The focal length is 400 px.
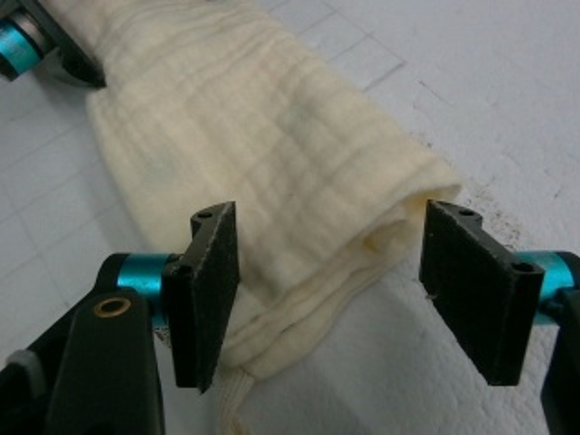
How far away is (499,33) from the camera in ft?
0.501

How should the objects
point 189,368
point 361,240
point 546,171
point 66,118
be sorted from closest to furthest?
point 189,368, point 361,240, point 546,171, point 66,118

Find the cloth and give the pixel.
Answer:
(287, 153)

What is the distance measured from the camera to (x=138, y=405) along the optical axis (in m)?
0.047

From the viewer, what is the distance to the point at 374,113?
0.111 m

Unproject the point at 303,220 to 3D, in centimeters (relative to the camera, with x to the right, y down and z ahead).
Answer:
(0.3, 0.1, 10.0)

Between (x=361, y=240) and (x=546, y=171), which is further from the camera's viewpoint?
(x=546, y=171)

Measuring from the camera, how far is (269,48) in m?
0.143

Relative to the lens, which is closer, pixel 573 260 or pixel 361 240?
pixel 573 260

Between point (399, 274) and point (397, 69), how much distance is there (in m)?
0.086

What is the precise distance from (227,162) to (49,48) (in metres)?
0.076

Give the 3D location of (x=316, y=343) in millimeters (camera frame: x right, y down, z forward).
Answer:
(7, 33, 103)

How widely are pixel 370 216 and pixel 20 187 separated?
120 millimetres

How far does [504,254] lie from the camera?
6.8 cm

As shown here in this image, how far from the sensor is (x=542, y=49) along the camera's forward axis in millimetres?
148

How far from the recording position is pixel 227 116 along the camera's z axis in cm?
12.7

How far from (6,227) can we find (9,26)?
0.064 m

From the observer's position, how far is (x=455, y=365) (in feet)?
0.338
